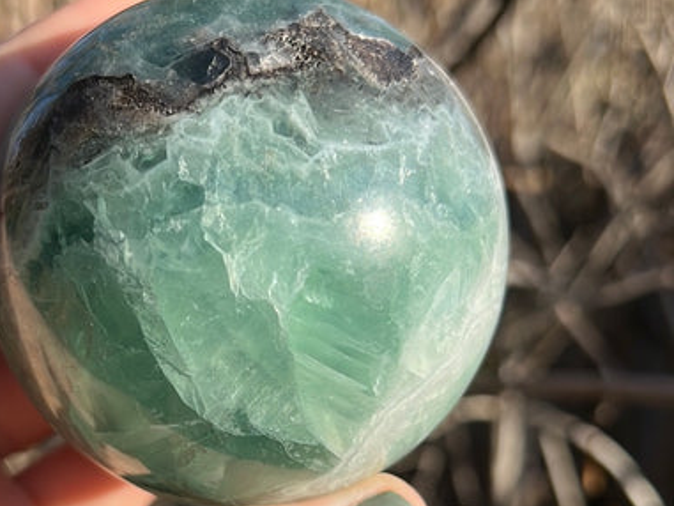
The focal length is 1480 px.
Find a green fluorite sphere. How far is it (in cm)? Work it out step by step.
Position in the image: (246, 245)
Opposite edges: (30, 390), (462, 99)
Span in the image = √((462 − 30)² + (390 − 99)²) = 521 px
True span ≈ 7.0 cm
Depth = focal length × true span / span in the image = 1480 × 7.0 / 521 = 19.9 cm
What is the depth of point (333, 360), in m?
0.197
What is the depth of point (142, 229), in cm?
19.4
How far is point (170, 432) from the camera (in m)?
0.201
